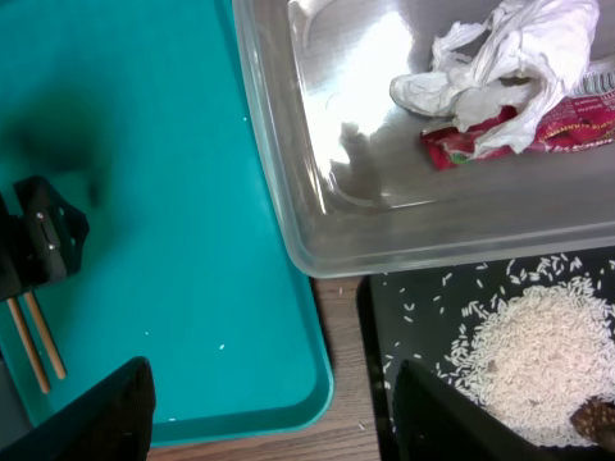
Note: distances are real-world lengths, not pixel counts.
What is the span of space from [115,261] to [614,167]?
375mm

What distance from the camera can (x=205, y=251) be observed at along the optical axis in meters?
0.335

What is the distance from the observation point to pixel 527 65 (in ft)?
0.803

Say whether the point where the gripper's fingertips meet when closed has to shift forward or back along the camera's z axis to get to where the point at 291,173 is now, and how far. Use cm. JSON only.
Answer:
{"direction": "forward", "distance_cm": 20.8}

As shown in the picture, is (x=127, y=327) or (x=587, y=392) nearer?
(x=587, y=392)

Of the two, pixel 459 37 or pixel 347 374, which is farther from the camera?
pixel 347 374

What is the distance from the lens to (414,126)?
291mm

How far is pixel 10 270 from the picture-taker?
22.3cm

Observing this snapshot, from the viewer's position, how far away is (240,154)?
0.314 metres

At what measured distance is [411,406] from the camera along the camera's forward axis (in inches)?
3.37

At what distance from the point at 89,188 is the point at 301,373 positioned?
0.237 metres

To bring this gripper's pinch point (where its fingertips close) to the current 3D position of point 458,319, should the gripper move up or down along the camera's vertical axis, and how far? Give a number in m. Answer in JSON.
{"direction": "down", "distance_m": 0.032}

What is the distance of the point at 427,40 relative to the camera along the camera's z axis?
27.8 cm

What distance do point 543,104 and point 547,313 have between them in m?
0.149

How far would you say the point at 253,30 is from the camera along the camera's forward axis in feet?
0.675

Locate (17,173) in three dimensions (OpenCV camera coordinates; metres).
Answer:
(-0.253, -0.050, 0.339)

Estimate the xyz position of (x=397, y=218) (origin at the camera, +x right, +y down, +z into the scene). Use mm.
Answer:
(63, -9, 299)

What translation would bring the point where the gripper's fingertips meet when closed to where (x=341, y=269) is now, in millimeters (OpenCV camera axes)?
(26, -14, 128)

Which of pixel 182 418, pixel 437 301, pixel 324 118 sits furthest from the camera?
pixel 182 418

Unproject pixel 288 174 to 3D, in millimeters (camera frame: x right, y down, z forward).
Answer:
(-14, -40, 303)

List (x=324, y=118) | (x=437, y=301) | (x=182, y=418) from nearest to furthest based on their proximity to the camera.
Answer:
(x=324, y=118) → (x=437, y=301) → (x=182, y=418)

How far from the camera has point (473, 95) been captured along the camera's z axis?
0.260 metres

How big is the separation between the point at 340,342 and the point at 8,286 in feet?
0.776

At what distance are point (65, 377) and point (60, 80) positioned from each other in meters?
0.273

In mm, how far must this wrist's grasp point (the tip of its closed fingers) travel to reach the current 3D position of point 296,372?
270

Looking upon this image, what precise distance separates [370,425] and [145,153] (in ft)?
0.960

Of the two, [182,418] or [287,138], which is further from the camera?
[182,418]
